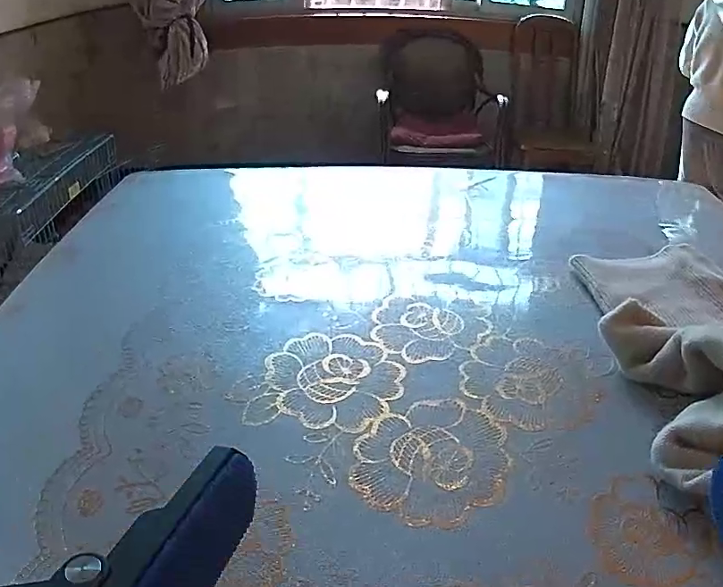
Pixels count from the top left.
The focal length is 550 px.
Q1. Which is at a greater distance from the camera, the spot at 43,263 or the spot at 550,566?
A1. the spot at 43,263

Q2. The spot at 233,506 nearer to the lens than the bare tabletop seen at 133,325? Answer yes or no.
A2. yes

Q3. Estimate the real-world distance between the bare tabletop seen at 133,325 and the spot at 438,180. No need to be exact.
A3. 44 cm

